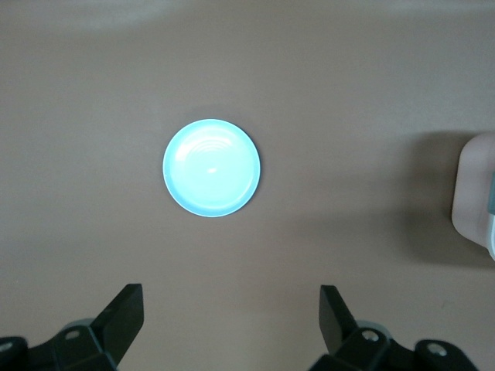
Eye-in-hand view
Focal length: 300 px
the light blue plate at (x=212, y=166) horizontal offset from tool tip (mm):
63 left
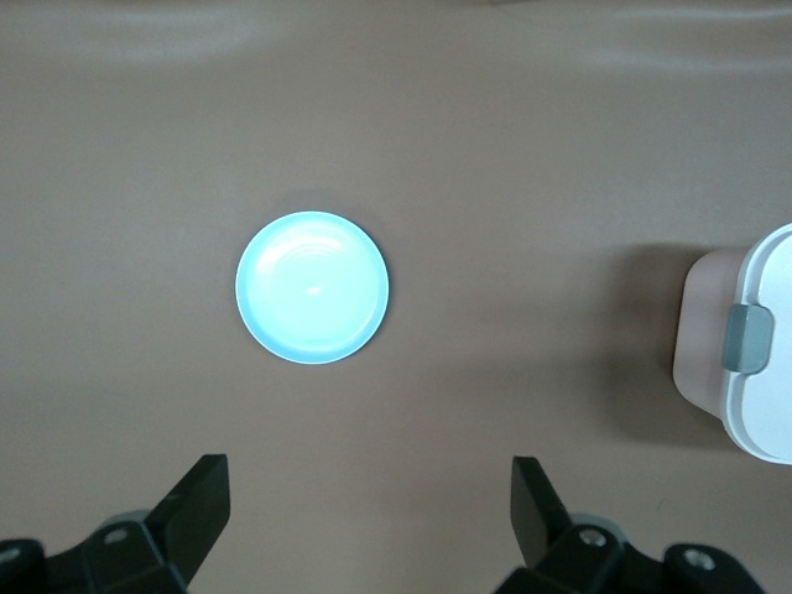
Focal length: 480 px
the light blue plate at (x=312, y=272) horizontal offset from tool tip (mm):
98 left
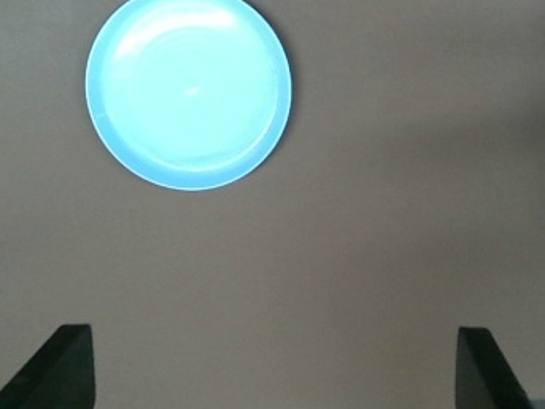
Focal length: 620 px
the light blue plate at (x=186, y=70) horizontal offset from tool tip (mm):
106 left
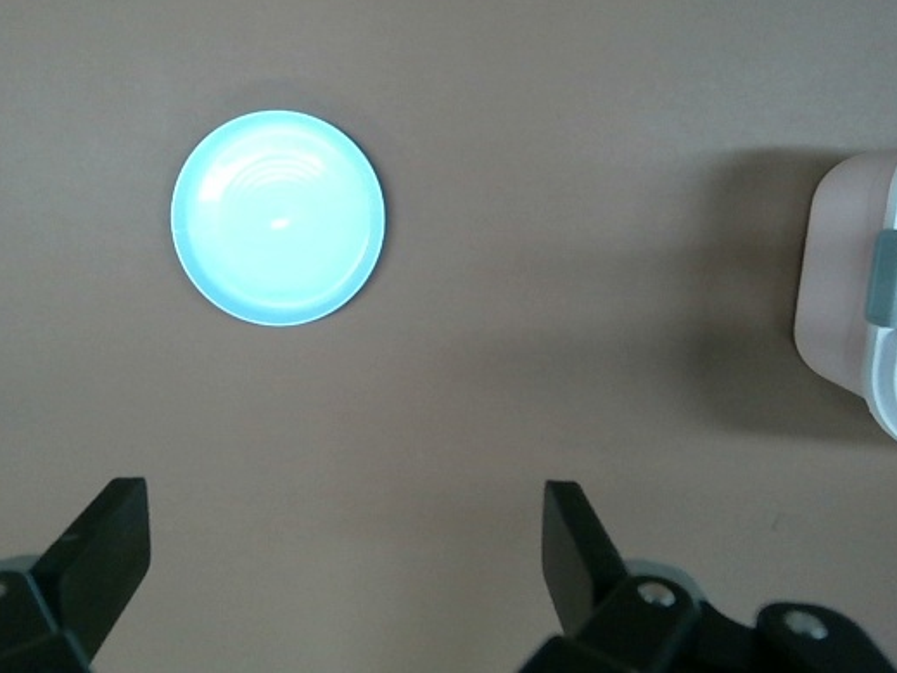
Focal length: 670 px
the light blue plate at (x=275, y=205) horizontal offset from tool tip (mm):
89 left
